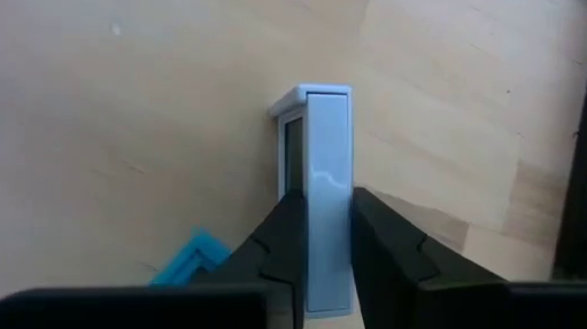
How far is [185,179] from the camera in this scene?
137 mm

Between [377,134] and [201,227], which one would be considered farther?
[377,134]

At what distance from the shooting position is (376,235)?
0.250 feet

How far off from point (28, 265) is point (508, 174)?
7.77 inches

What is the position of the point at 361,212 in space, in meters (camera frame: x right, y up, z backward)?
(0.016, -0.011, -0.088)

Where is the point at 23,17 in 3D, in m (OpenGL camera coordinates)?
(-0.092, 0.050, -0.126)

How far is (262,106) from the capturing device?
0.475 feet

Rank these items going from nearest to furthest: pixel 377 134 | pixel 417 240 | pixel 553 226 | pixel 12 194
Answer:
pixel 417 240 → pixel 12 194 → pixel 377 134 → pixel 553 226

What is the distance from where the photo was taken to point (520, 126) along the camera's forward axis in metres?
0.180

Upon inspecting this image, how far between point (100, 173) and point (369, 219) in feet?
0.314

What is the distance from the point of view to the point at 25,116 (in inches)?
4.93

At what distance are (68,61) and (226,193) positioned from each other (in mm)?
72

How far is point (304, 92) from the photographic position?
0.331 ft

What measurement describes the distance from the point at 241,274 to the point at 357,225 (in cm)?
3.5

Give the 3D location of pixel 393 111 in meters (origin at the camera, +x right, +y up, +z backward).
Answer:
(0.043, 0.023, -0.161)

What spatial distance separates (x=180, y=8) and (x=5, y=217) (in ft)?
0.305

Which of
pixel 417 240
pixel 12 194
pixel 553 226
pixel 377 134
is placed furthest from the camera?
pixel 553 226

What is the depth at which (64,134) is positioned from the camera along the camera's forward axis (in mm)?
128

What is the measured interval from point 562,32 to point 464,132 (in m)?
0.083

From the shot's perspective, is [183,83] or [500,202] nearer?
[183,83]

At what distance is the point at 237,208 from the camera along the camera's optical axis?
0.141 metres

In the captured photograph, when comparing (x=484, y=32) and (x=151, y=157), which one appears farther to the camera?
(x=484, y=32)

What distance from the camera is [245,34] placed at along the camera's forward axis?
0.477 feet
